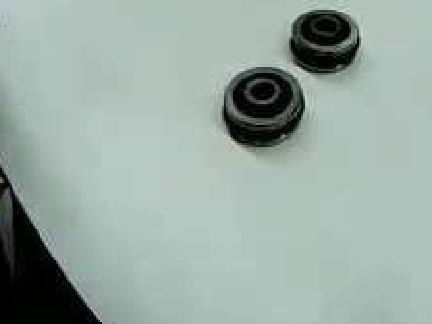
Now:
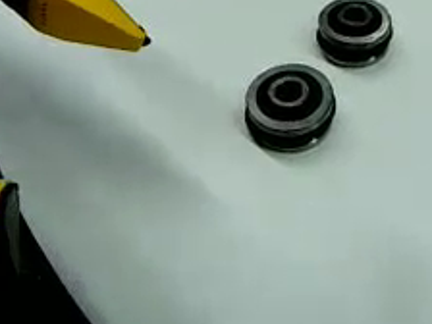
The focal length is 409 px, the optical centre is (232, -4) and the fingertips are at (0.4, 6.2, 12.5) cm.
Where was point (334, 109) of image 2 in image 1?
[303, 108]
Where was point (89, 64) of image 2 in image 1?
[71, 59]
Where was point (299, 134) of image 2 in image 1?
[270, 129]
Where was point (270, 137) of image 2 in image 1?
[244, 132]
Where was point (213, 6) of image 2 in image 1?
[191, 11]
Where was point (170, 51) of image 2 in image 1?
[149, 49]
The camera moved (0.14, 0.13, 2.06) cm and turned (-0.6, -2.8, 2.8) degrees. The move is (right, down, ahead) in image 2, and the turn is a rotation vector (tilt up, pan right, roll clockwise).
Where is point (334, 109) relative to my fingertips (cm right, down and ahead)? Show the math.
Match in image 1: (303, 108)
Lens distortion: small
With the camera's turn undone = (303, 108) rotated by (0.6, 2.8, -2.8) degrees = (329, 100)
Disparity in y = 100 - 109 = -9 px, too small to triangulate
Estimated depth ≈ 18.6 cm
Right of the camera ≈ 4.9 cm
Down from the camera ≈ 5.4 cm
From the fingertips = (right, down, depth) - fingertips = (4.9, 5.4, 18.6) - (0.4, 6.2, 12.5) = (4.5, -0.8, 6.1) cm
Between the fingers? no
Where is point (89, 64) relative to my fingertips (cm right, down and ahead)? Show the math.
Match in image 1: (71, 59)
Lens distortion: too large to triangulate
Estimated depth ≈ 25.6 cm
Right of the camera ≈ -9.5 cm
Down from the camera ≈ 4.5 cm
From the fingertips = (right, down, depth) - fingertips = (-9.5, 4.5, 25.6) - (0.4, 6.2, 12.5) = (-9.9, -1.7, 13.1) cm
Between the fingers? no
